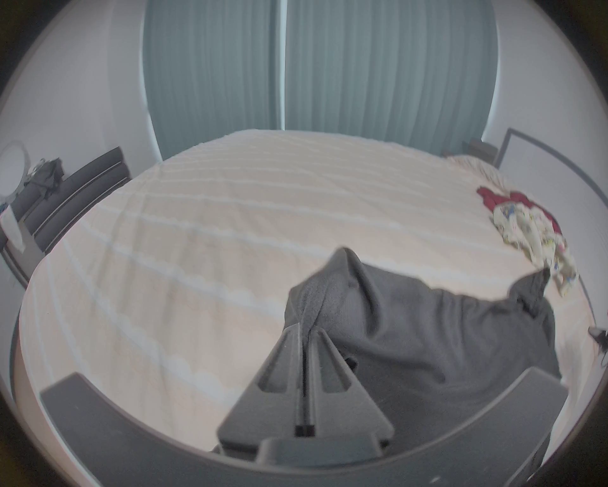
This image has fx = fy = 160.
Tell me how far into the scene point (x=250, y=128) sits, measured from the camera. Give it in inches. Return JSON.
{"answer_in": 48.3}
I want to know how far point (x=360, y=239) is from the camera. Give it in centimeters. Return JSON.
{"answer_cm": 20.2}
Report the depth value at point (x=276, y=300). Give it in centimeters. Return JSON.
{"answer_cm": 14.0}
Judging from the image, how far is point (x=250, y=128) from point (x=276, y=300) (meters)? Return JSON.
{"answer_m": 1.581}
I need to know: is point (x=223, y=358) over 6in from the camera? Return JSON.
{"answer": false}
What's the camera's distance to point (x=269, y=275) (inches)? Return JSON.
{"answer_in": 6.2}
